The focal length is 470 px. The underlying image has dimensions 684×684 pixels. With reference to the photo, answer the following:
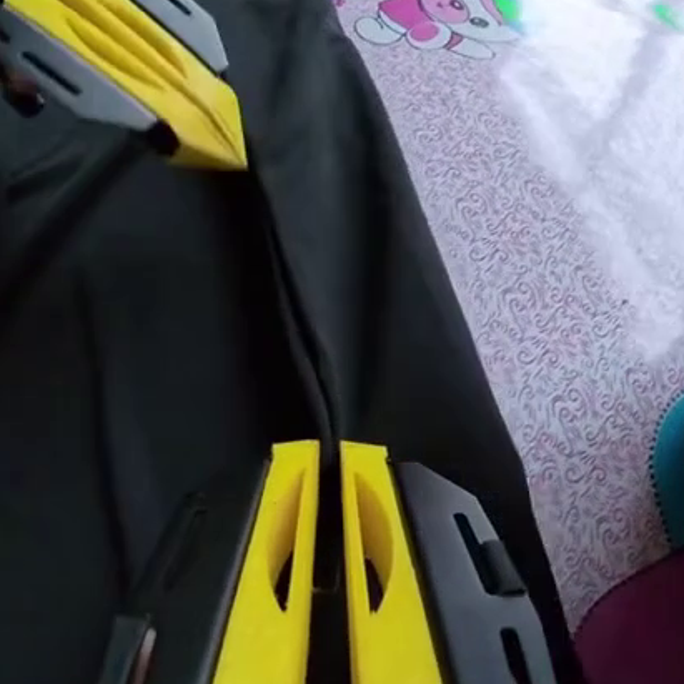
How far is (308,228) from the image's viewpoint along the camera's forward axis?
0.210 metres

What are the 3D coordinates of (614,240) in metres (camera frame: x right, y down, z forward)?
(0.138, -0.057, 0.219)

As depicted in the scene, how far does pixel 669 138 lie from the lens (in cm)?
24.8

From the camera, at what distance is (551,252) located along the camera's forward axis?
21.7cm

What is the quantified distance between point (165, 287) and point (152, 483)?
97mm

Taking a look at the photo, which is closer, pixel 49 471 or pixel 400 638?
pixel 400 638

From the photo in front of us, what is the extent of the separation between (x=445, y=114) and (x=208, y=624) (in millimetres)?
276

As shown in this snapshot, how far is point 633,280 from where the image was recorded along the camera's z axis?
0.687 ft

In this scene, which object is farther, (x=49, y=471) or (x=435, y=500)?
(x=49, y=471)

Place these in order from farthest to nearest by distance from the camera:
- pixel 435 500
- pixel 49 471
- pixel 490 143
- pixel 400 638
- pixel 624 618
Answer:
pixel 490 143, pixel 49 471, pixel 624 618, pixel 435 500, pixel 400 638

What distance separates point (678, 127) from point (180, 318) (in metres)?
0.328

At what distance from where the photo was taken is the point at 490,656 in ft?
0.192

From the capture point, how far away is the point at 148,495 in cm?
18.8

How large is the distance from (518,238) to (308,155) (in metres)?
0.109

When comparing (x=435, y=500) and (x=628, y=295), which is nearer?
(x=435, y=500)

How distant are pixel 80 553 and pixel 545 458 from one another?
0.211 metres

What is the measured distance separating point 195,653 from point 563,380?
182 millimetres

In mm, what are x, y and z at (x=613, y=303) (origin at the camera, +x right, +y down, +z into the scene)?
(128, -23, 205)

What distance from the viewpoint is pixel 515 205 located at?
22.9 centimetres

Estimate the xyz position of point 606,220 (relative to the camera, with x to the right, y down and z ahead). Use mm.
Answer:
(136, -69, 223)

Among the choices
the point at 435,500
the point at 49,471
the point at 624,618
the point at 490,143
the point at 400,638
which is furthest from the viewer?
the point at 490,143

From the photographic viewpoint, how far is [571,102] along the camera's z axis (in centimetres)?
25.9

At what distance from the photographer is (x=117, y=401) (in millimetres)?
206
